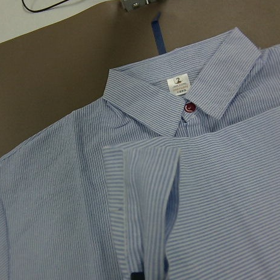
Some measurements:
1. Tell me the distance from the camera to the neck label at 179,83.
~0.346 meters
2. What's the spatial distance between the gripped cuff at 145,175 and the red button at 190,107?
~0.173 meters
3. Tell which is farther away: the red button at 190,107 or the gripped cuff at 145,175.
The red button
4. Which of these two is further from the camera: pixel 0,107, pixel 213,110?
Pixel 0,107
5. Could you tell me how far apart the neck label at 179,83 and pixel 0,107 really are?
~0.255 meters
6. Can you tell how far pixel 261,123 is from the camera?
~0.314 meters
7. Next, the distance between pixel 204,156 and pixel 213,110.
~0.051 meters
